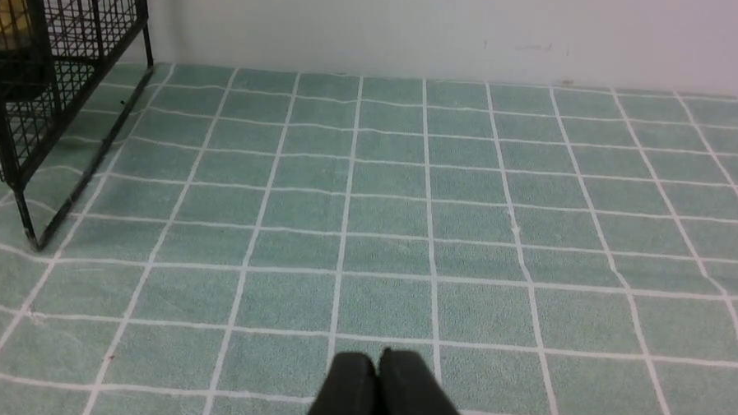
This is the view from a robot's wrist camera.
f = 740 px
<question>how far away is point (131,262) from the camera in this shot</question>
<answer>I'd say 14.9 inches.</answer>
<question>is point (464,120) closer than 30 inches to the camera
(Y/N)</question>
<answer>Y</answer>
<question>how far away is point (192,354) from the camera in this shot</question>
<answer>Around 12.9 inches.</answer>
<question>Guess how far point (727,380) is from the lens.</question>
<answer>Depth: 13.1 inches.</answer>
